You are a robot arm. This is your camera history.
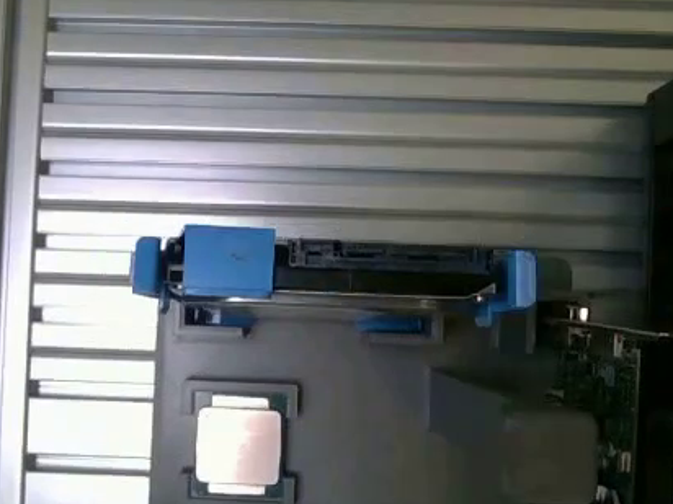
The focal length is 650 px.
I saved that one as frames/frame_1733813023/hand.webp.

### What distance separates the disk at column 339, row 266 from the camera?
Approximately 18.8 cm.

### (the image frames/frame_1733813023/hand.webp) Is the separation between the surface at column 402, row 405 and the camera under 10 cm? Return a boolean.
False

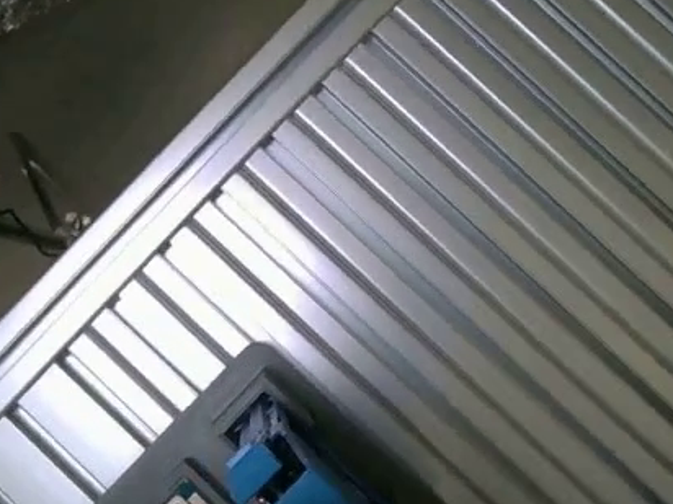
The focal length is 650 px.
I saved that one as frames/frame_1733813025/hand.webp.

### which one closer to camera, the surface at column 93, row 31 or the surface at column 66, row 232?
The surface at column 66, row 232.

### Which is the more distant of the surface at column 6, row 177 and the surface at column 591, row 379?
The surface at column 6, row 177.

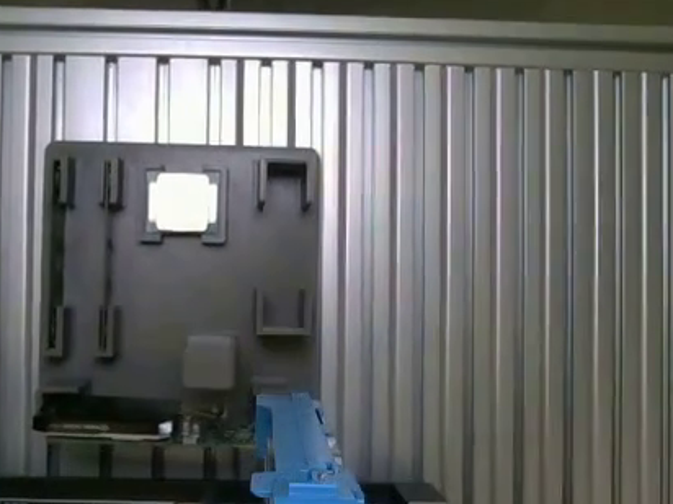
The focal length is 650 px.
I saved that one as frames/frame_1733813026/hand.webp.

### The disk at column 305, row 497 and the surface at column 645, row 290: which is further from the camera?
The surface at column 645, row 290.

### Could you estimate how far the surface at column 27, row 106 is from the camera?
Approximately 46.4 cm.

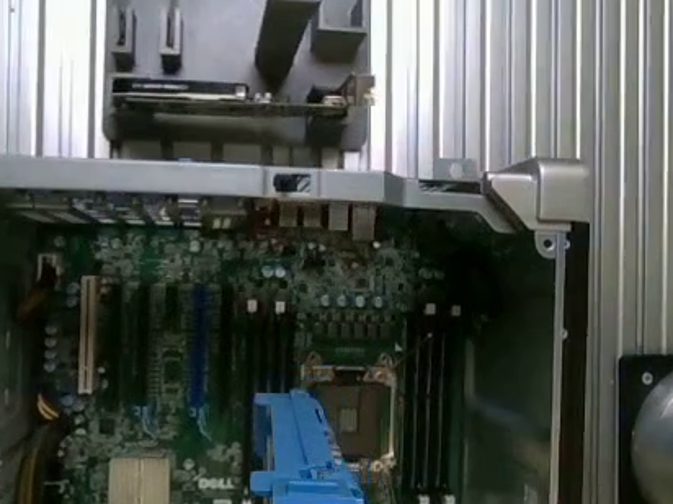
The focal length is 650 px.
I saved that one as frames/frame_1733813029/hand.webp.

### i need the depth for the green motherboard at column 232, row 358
Approximately 47.8 cm.

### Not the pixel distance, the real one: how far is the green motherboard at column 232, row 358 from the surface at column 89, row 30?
Approximately 27.7 cm.

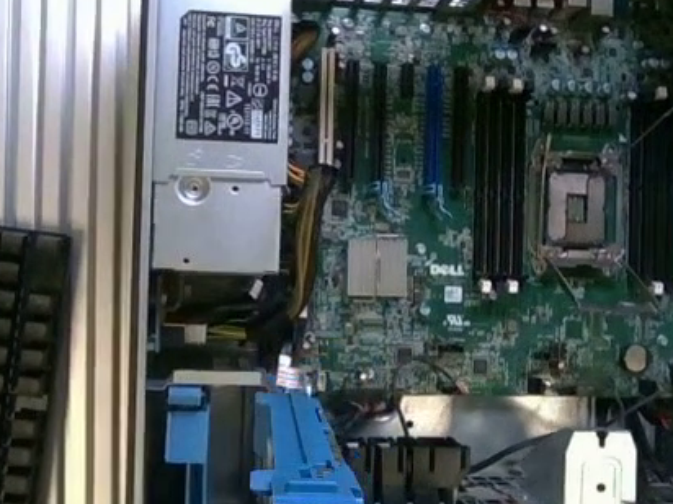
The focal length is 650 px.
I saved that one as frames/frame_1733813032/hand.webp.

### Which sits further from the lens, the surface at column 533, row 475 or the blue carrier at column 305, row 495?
The surface at column 533, row 475.

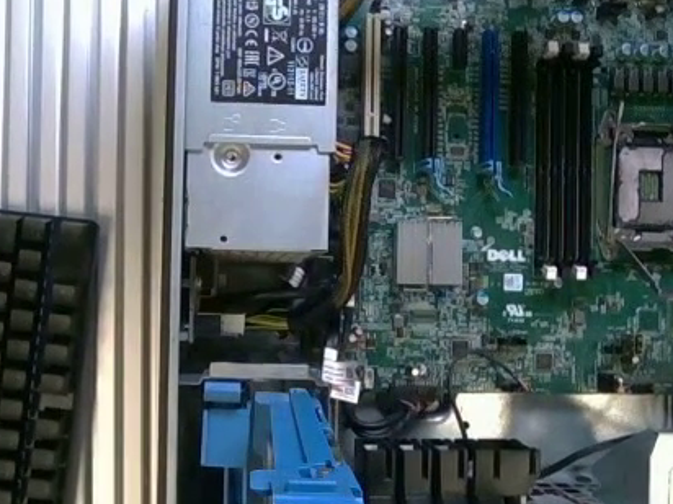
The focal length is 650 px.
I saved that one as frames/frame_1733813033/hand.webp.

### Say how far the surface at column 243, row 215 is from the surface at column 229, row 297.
Approximately 7.9 cm.

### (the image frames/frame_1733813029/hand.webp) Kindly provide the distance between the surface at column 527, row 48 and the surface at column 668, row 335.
Approximately 27.2 cm.

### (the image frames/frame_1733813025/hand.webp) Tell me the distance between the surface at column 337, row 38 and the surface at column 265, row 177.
Approximately 8.6 cm.

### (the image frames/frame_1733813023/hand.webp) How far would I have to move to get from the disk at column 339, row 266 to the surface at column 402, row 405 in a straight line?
Approximately 16.5 cm.

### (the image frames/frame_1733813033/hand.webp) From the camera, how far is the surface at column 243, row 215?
Approximately 27.9 cm.

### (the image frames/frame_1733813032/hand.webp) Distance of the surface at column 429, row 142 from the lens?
Approximately 48.4 cm.

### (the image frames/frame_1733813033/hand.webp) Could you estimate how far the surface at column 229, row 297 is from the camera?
Approximately 34.4 cm.

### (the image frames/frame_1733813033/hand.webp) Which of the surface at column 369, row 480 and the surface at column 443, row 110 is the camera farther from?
The surface at column 443, row 110.

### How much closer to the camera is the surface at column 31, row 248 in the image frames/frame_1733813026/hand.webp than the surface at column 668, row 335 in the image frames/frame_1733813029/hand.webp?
11.8 cm.

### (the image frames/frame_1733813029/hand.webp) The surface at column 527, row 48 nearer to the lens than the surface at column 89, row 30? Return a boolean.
False

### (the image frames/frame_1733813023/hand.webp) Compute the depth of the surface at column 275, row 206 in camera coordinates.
Approximately 34.3 cm.

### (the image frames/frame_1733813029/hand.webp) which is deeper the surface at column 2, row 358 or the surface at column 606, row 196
The surface at column 606, row 196.

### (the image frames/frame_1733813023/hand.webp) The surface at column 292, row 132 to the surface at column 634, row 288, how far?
Approximately 19.9 cm.

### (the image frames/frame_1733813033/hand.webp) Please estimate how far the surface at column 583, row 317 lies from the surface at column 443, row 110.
Approximately 17.1 cm.

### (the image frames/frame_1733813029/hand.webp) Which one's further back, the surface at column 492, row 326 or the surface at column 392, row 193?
The surface at column 492, row 326.

